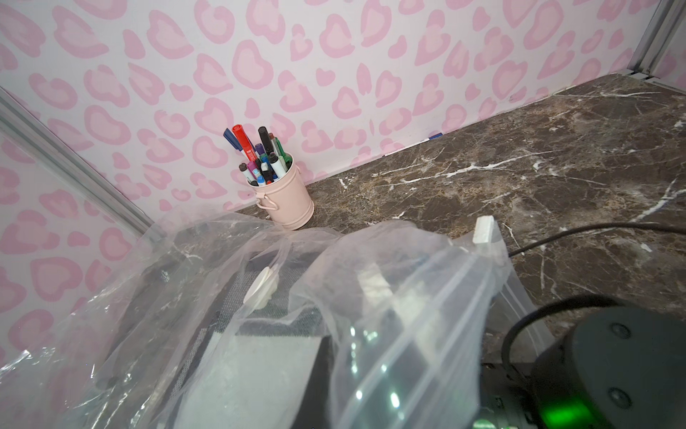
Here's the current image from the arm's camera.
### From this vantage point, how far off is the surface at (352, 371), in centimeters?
About 7.7 cm.

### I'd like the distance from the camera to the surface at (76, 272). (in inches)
About 17.7 in.

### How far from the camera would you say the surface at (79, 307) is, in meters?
About 0.435 m.

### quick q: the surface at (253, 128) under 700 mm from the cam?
Yes.

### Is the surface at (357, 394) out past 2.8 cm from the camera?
Yes.

